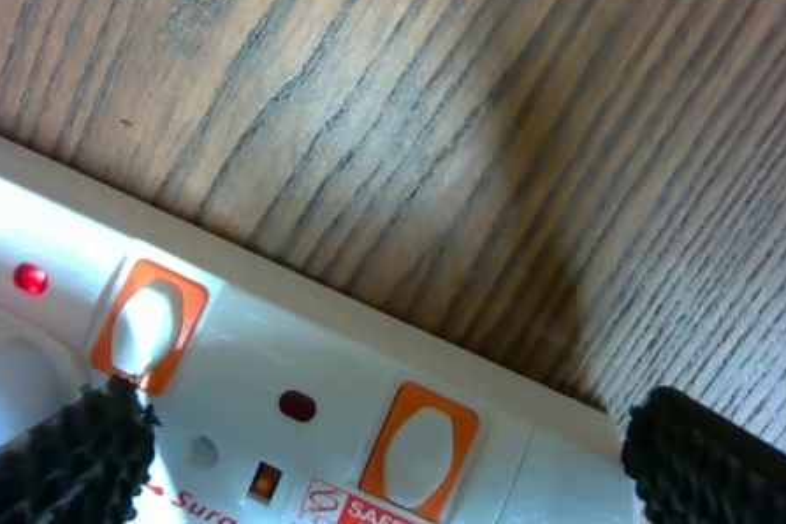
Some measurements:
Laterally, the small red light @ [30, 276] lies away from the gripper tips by 2.7 inches left.
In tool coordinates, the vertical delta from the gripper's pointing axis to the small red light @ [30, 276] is 0.6 inches up.
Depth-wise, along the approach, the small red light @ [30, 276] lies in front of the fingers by 0.7 inches.
